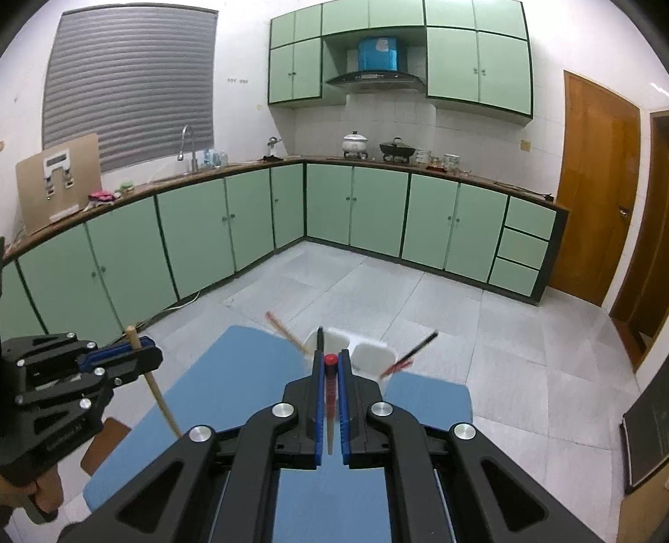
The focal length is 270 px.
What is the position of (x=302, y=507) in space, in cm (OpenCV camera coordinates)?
(-4.6, 34.0, 27.4)

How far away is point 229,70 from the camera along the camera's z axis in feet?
5.735

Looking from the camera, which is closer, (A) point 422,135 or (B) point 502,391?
(B) point 502,391

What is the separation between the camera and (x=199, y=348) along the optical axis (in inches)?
48.42

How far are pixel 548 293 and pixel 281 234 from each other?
2.442 meters

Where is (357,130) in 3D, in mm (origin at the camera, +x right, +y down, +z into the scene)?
(234, -1406, 2399)

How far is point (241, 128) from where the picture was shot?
2.131 meters

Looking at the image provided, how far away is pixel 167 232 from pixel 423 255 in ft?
5.922

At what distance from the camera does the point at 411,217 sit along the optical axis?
1964mm

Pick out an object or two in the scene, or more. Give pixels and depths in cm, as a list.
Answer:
- white pot [356, 144]: 214.5 cm
- wok [397, 149]: 198.4 cm

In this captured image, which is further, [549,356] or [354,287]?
[354,287]

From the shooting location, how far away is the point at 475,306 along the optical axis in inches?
64.70

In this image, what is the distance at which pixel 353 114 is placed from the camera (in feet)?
7.716

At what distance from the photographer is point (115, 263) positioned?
106.1cm

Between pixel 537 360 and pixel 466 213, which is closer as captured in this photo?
pixel 537 360

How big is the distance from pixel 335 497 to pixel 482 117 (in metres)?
2.557

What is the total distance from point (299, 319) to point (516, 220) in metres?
1.594

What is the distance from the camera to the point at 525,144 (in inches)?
64.73
